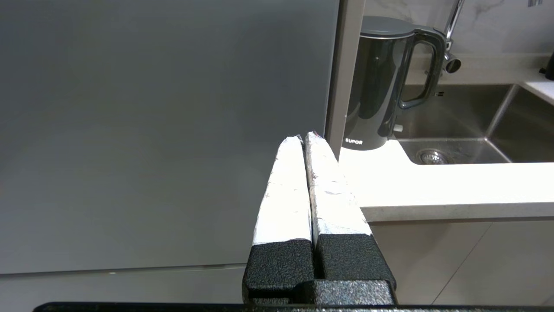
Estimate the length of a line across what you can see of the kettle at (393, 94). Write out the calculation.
Actual span ≈ 21.3 cm
Edges: (386, 141), (406, 22)
Apparent span = √((406 - 386)² + (141 - 22)²) = 121 px
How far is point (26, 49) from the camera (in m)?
0.235
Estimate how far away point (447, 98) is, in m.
0.868
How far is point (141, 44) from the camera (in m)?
0.238
